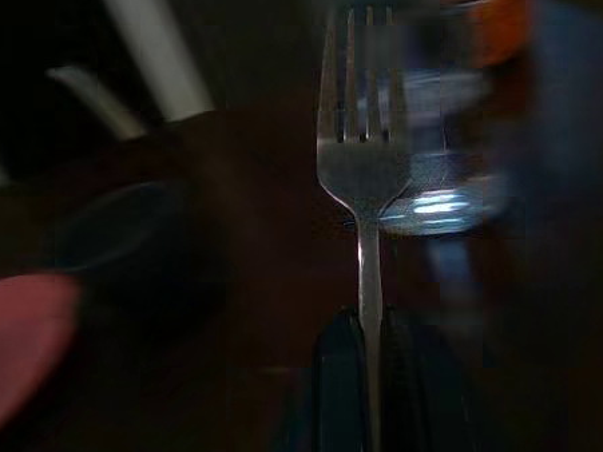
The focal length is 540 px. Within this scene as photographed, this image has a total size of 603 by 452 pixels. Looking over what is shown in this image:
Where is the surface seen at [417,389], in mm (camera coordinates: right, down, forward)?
(17, 24, 78)

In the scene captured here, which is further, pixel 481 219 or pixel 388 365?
pixel 481 219

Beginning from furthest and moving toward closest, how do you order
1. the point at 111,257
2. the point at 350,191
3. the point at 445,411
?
the point at 111,257 > the point at 350,191 > the point at 445,411

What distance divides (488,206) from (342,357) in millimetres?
283

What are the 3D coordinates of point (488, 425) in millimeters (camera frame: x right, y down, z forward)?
(26, 27, 73)

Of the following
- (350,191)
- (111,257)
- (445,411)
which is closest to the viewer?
(445,411)

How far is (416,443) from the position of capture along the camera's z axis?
0.07 meters

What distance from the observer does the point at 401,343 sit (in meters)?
0.09

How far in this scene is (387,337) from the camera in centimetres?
9.4

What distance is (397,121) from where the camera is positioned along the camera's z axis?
13.8cm

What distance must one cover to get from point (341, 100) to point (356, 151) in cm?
2.3

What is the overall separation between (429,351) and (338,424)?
0.02 meters

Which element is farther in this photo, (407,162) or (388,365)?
(407,162)

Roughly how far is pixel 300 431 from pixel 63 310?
0.36m

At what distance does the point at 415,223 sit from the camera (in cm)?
33.7

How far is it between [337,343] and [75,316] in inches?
13.89

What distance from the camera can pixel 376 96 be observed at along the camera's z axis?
0.14m

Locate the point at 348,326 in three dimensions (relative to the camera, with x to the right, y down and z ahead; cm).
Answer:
(0.8, 1.8, 9.5)

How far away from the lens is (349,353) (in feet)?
0.28

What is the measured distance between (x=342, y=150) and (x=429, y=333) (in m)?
0.06

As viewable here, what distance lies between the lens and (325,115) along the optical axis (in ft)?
0.47

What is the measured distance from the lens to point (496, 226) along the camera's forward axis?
326mm
